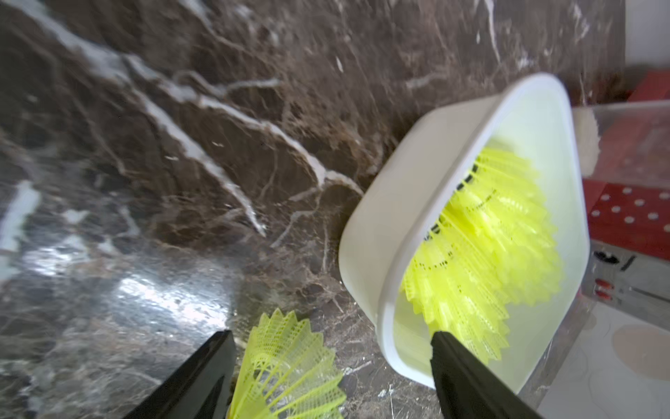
> To get the tool pointing straight at the storage box at pixel <427, 203>, which way do I go and by how much (centimeters)?
4.1 right and 4.5 up
> Teleop check — nudging the hand 4 centimetres forward, would it still be short of the storage box at pixel <427, 203>? (yes/no)
No
